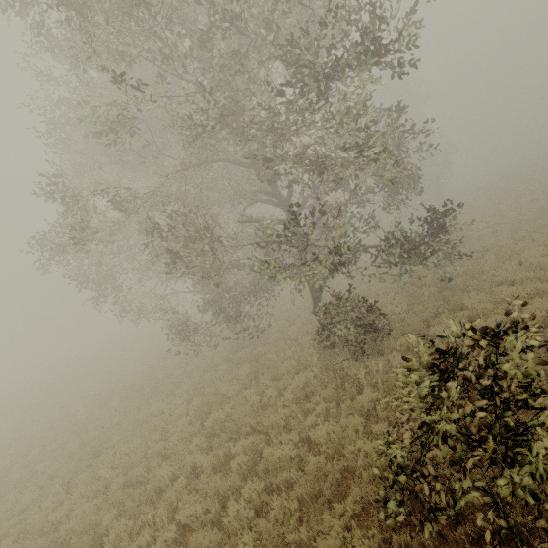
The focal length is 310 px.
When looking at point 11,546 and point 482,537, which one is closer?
point 482,537

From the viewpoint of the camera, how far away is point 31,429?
18821mm

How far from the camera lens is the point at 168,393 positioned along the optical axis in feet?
48.6

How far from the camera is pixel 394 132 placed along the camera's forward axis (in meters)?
12.1

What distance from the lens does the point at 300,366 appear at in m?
11.5

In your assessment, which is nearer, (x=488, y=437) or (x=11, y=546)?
(x=488, y=437)

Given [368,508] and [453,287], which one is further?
[453,287]

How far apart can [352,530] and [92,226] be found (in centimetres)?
1115

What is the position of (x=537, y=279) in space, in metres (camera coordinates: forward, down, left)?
(10.35, 0.21, -9.03)

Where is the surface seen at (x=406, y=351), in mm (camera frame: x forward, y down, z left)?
(9838, 2477, -4239)

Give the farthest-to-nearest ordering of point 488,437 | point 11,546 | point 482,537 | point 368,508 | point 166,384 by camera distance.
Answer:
point 166,384 > point 11,546 > point 368,508 > point 482,537 > point 488,437

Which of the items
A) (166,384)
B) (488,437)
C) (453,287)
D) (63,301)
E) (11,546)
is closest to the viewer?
(488,437)

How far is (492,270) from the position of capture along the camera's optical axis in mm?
13232

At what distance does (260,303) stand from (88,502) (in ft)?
31.6

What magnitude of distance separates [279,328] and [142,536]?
37.1ft

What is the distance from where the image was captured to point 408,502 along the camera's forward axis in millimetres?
4785

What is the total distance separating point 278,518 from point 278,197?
34.1 ft

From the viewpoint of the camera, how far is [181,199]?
998cm

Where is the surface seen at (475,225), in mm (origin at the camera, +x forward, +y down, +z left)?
(20557, -3234, -13595)

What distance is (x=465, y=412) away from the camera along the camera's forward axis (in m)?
3.38
